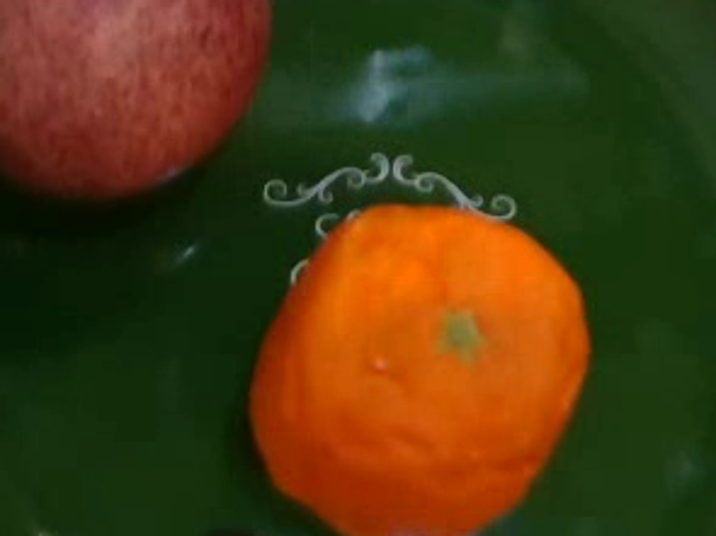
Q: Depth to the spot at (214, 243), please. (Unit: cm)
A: 31 centimeters
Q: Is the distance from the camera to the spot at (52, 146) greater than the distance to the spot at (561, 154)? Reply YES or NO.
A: NO
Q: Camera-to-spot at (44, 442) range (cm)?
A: 29 centimeters
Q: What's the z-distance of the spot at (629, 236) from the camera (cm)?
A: 32 centimeters
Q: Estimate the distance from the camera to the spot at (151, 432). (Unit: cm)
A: 29 centimeters
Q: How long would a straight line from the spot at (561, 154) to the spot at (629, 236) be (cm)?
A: 2 centimeters
